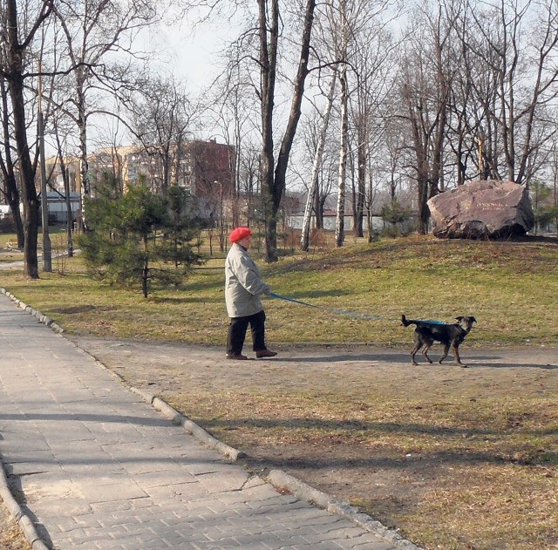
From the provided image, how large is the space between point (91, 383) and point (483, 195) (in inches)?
594

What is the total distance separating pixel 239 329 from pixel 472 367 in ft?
10.2

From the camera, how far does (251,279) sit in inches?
405

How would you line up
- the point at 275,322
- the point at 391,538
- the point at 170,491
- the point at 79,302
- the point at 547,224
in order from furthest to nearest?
the point at 547,224 → the point at 79,302 → the point at 275,322 → the point at 170,491 → the point at 391,538

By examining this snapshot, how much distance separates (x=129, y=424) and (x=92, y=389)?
170 centimetres

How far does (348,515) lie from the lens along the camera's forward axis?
4777 millimetres

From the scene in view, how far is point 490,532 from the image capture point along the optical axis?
4.43m

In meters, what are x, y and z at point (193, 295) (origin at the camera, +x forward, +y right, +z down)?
(19.47, -2.12, 0.50)

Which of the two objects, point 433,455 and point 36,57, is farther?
point 36,57

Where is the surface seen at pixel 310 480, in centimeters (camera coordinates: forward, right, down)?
(547, 22, 144)

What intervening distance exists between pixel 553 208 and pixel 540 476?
1061 inches

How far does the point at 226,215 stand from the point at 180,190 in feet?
93.5

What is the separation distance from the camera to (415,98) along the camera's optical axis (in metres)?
35.1

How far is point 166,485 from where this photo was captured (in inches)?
215

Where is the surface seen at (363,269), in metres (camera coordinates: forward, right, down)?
(19.69, 2.12, -0.13)

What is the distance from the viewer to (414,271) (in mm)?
18797

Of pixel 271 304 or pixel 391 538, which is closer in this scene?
pixel 391 538

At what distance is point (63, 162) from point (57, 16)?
27938mm

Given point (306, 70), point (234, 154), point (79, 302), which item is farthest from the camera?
point (234, 154)

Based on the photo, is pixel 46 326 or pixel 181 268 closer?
pixel 46 326

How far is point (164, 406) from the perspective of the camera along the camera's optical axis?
24.8 feet

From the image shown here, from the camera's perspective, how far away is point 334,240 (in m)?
42.9

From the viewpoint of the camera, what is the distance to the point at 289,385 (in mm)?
8930
